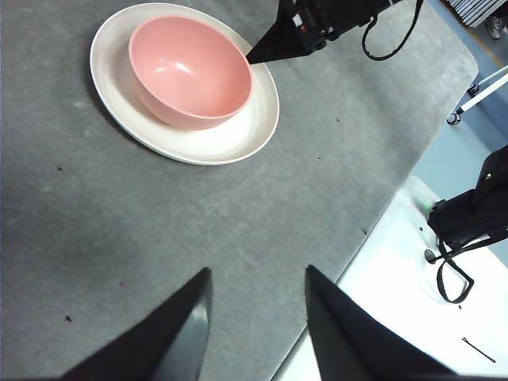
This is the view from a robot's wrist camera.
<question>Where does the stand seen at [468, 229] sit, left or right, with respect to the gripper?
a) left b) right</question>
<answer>b)</answer>
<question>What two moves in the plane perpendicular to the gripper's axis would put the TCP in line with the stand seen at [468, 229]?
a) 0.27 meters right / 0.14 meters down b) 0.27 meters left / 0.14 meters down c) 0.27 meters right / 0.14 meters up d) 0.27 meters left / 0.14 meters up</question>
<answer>a)</answer>
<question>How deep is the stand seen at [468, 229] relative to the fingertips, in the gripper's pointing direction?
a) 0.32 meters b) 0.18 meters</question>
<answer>a)</answer>
